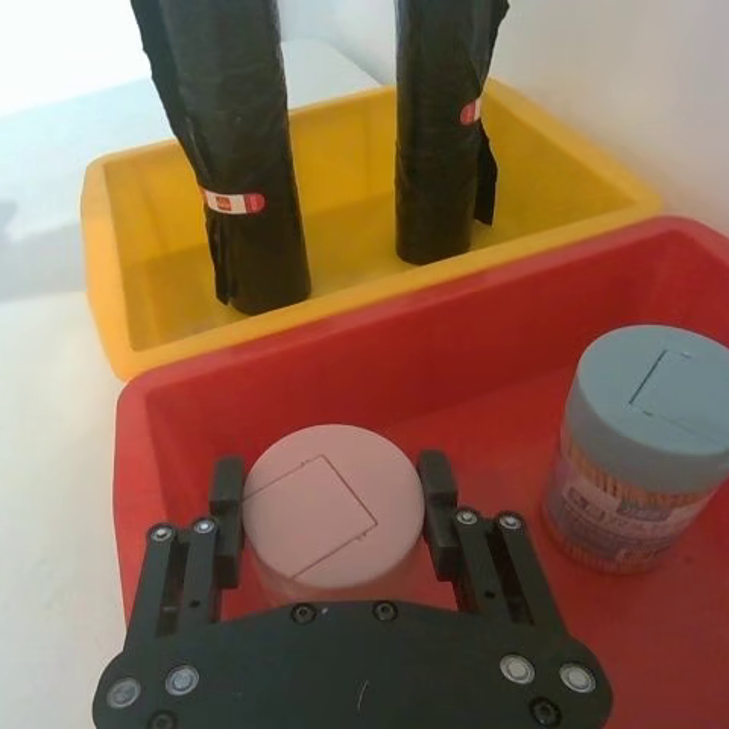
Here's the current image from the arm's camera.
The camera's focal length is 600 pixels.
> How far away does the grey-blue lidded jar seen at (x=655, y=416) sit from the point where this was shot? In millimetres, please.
162 millimetres.
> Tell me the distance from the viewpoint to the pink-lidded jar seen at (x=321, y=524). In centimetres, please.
16 centimetres.
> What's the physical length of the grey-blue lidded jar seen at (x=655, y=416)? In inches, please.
3 inches.
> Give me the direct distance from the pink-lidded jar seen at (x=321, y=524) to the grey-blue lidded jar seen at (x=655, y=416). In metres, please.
0.10 metres.
